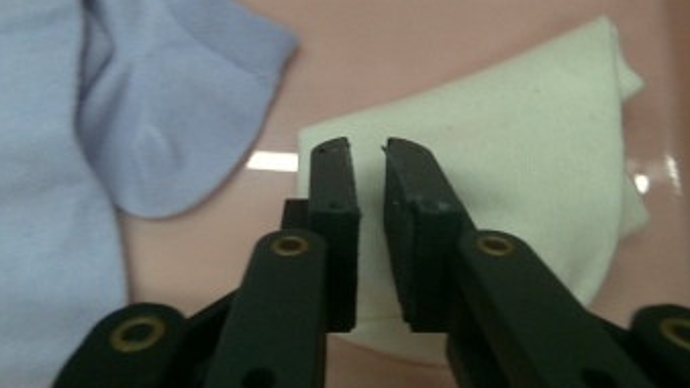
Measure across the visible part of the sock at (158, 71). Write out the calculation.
Physical size ≈ 5.8 cm
Opposite edges: (93, 71), (279, 73)
Size in the image = √((279 − 93)² + (73 − 71)²) = 186 px
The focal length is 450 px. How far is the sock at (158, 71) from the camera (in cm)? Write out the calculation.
Distance = focal length × physical size / size in the image = 450 × 5.8 / 186 = 14.0 cm
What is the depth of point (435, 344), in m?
0.095
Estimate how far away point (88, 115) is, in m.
0.131
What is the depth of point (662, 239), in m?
0.113
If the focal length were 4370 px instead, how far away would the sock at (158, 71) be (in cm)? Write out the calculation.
Distance = focal length × physical size / size in the image = 4370 × 5.8 / 186 = 136.3 cm
